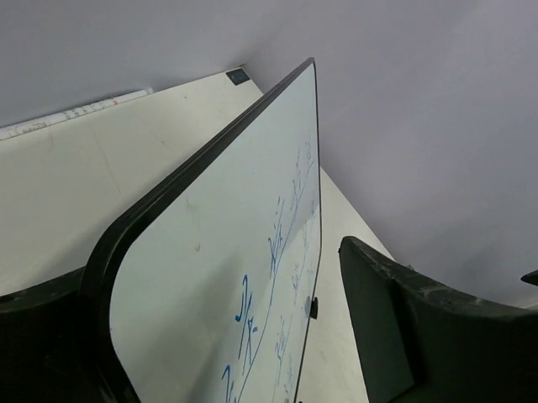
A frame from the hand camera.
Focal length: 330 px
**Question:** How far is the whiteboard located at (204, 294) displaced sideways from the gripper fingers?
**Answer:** left by 1.7 centimeters

